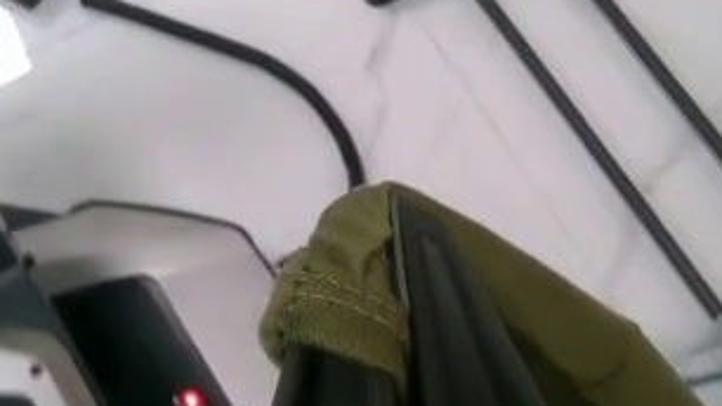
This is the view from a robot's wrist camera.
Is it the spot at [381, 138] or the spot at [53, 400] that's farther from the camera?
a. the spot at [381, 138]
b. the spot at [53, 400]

a.

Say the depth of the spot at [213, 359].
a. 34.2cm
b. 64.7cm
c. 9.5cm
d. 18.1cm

b.

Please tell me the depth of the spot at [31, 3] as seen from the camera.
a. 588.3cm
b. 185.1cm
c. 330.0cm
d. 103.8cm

d.

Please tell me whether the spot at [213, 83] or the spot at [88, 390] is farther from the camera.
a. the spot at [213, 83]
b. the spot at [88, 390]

a.

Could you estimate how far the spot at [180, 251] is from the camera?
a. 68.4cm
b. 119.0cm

a.

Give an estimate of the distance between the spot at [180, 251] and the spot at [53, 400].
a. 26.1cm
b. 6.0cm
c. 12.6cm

a.

